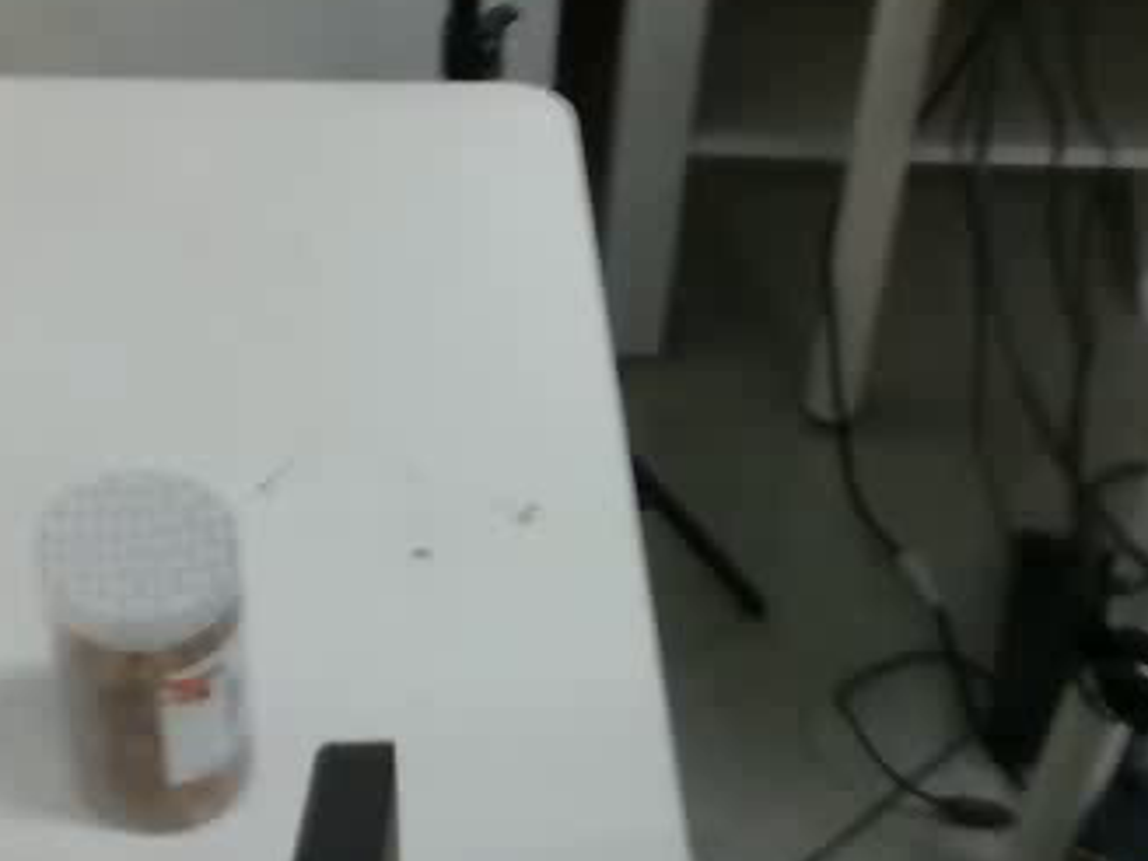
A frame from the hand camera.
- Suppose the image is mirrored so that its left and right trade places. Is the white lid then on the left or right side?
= right
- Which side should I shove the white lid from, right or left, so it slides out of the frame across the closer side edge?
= right
